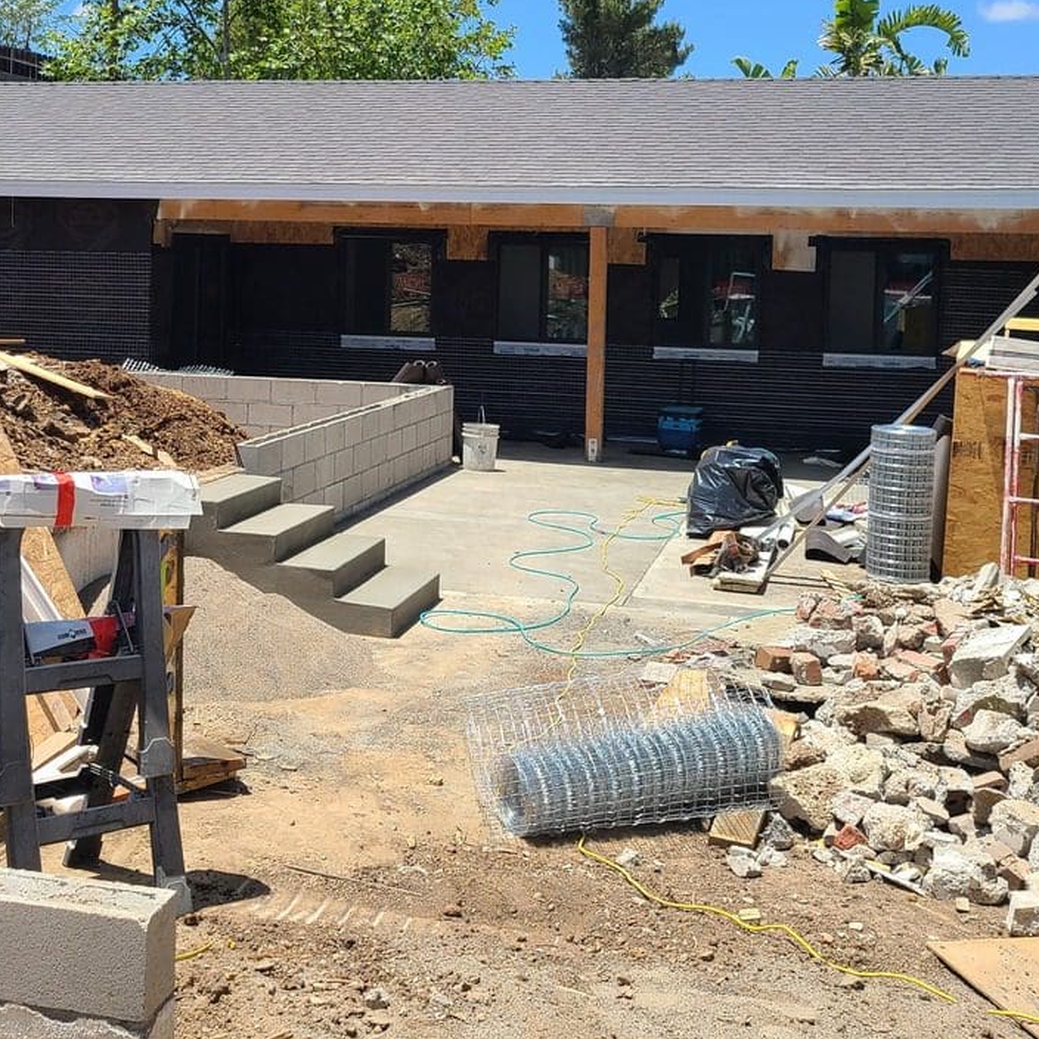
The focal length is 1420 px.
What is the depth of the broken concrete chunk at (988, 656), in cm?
654.7
